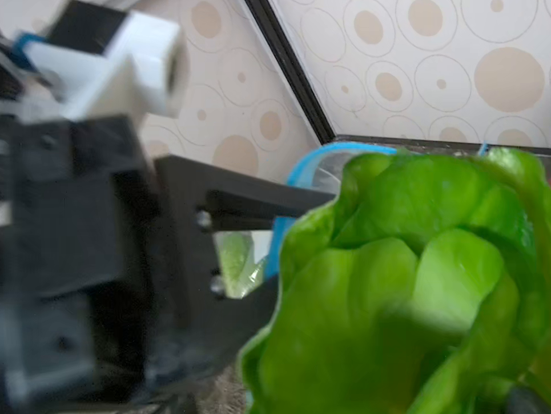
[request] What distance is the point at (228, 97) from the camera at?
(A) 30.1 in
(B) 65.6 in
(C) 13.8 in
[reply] A
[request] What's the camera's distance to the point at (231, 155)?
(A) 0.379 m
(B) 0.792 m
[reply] B
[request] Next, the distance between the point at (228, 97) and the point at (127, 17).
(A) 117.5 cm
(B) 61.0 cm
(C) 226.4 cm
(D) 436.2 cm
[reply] B
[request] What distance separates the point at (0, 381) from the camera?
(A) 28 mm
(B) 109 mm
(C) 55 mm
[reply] B
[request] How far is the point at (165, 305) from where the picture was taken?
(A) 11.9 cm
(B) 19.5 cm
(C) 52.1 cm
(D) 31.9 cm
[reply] A
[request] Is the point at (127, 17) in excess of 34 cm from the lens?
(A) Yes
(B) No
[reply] B
